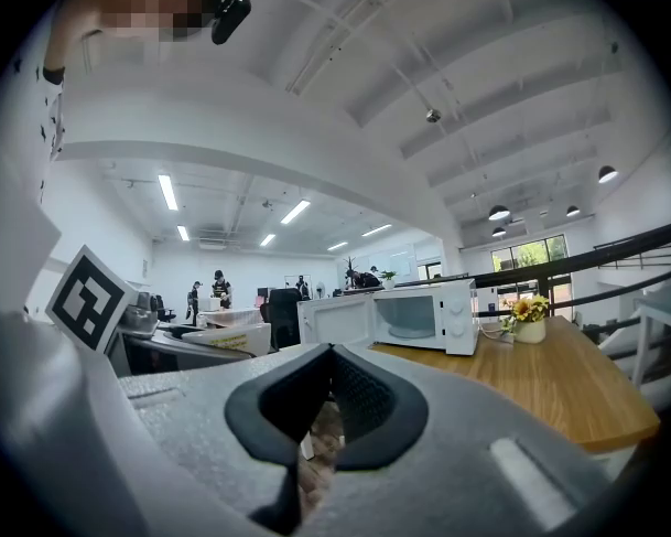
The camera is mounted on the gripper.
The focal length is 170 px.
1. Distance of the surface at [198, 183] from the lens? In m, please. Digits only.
2.69
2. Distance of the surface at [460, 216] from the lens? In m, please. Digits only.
4.75
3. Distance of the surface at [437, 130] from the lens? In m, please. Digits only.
2.29
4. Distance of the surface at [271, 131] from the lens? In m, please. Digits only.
1.31
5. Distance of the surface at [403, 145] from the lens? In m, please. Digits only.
2.74
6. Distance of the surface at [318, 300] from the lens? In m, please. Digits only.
0.62
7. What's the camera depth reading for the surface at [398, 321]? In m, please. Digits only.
0.92
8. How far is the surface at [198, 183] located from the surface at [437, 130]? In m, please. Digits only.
4.90
